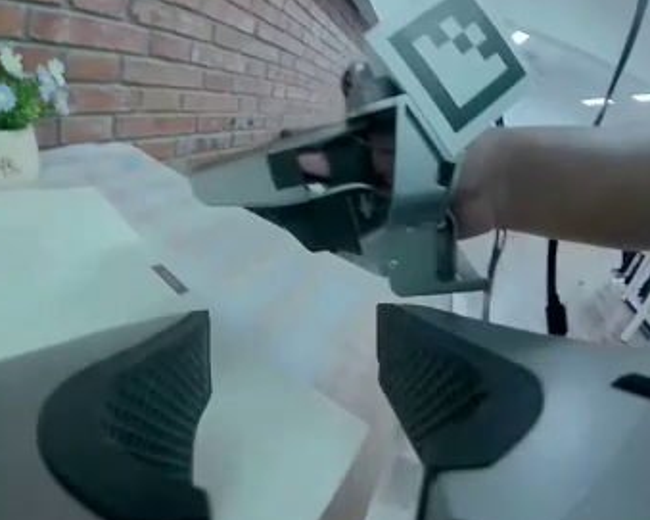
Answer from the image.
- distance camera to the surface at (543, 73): 165.0 in.
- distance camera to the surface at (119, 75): 15.0 in.
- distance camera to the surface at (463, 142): 4.3 in.
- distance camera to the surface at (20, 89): 7.4 in.
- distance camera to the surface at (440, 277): 6.5 in.
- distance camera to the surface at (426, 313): 3.5 in.
